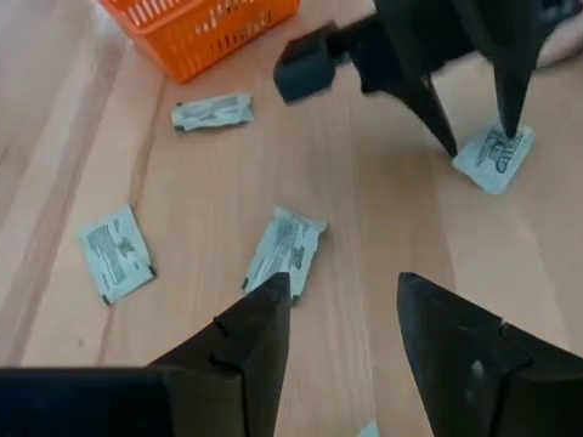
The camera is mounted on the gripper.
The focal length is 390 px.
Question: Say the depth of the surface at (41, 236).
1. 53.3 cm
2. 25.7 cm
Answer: 2

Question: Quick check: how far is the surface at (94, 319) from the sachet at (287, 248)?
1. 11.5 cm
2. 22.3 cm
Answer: 1

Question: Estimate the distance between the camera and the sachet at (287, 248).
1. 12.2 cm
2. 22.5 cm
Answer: 2

